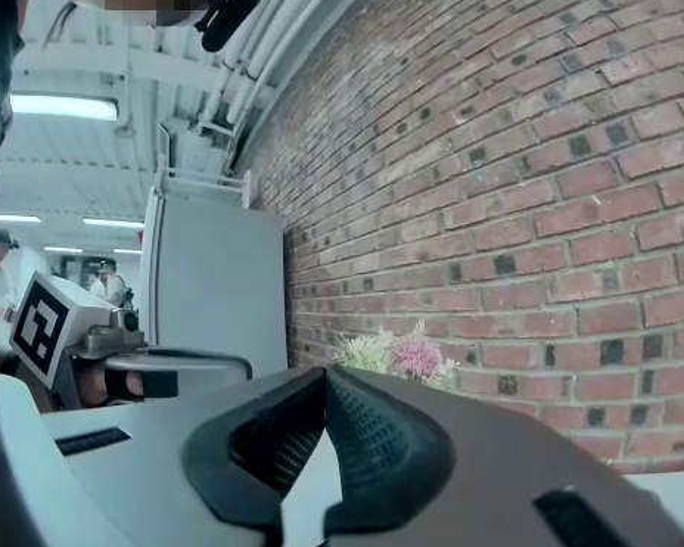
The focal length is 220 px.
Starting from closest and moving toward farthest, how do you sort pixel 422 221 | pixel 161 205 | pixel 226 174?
pixel 422 221 → pixel 161 205 → pixel 226 174

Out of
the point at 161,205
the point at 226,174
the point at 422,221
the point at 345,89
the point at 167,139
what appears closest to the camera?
the point at 422,221

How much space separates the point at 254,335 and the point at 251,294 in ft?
0.555

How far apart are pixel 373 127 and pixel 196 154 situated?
2158 mm

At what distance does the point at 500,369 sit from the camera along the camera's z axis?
0.393 meters

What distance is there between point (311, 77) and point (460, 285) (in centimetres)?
132.1

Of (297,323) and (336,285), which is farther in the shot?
(297,323)

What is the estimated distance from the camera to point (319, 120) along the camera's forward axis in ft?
3.006

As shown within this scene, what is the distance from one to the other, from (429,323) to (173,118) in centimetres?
268.9

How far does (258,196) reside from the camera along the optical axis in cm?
151.3

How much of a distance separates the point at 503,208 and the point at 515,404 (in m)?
0.396

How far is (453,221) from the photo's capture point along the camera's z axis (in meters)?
0.480

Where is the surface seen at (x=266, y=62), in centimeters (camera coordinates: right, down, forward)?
(-45.6, -131.5, 101.4)

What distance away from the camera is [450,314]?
1.592 ft

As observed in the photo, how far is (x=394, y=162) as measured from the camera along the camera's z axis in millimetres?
604

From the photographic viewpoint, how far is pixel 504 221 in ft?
1.295

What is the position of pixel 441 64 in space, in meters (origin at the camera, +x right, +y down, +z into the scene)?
(0.292, -0.579, 0.455)

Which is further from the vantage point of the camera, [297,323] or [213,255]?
[297,323]

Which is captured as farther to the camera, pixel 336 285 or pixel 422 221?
pixel 336 285

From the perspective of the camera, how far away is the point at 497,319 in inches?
15.99

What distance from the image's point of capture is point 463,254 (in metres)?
0.465

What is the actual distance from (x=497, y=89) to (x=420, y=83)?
0.238m

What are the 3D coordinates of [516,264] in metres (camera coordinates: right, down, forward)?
(0.340, -0.013, 0.381)
